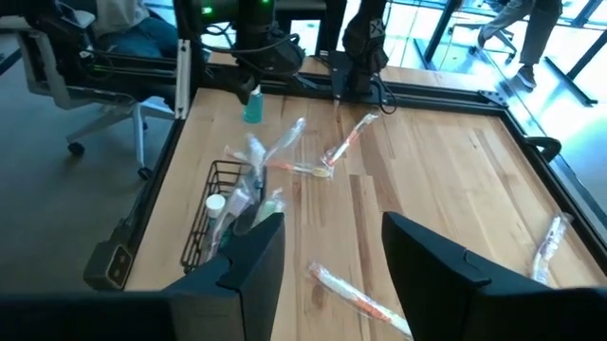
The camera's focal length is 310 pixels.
> In terms of distance to the camera, which is greater: the point at (582,79) or the station at (226,213)?
point at (582,79)
> Which object, the point at (105,152) or the point at (295,270), has more distance to the camera?
point at (105,152)
> am i right that the point at (563,54) is further from camera than the point at (277,310)
Reply YES or NO.
YES
> Does the point at (494,154) appear deeper in the image than the point at (525,91)? Reply YES or NO.
NO
